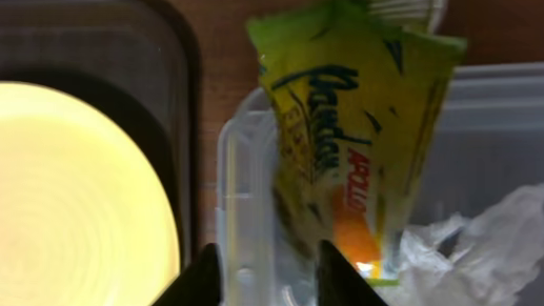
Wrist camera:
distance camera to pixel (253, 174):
0.19 metres
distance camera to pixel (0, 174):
0.19 metres
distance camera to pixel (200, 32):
0.20 metres
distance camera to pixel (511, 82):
0.20 metres
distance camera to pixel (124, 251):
0.19 metres
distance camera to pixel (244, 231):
0.19 metres
